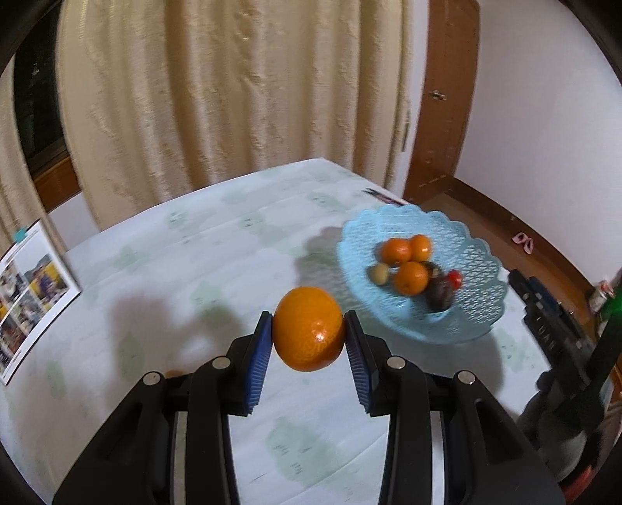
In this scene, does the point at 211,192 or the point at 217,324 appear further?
the point at 211,192

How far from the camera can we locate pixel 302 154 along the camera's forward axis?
0.811m

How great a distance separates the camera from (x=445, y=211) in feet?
6.291

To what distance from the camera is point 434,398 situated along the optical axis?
0.062 metres

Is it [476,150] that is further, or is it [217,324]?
[476,150]

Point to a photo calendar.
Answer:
(27, 295)

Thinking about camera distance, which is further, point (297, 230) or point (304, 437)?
point (297, 230)

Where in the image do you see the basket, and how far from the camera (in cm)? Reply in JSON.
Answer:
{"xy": [478, 272], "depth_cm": 26.3}

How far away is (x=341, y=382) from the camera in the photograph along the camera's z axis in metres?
0.201

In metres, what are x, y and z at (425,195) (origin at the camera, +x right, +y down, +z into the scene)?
(1.033, -0.533, 1.885)

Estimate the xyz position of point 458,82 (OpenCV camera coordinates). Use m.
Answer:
(1.182, -1.369, 1.225)

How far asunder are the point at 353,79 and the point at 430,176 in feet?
4.553

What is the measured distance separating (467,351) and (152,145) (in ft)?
2.263

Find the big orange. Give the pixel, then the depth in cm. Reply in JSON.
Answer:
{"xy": [308, 328], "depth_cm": 10.4}

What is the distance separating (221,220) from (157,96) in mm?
444

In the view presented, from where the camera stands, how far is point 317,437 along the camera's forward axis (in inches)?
6.38

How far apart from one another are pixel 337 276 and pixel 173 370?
0.732 feet

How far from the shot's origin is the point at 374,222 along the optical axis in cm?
31.8

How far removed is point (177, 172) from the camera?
2.000 ft

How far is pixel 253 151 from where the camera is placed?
631mm

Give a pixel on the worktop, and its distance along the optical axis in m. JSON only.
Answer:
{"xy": [218, 249], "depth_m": 0.331}
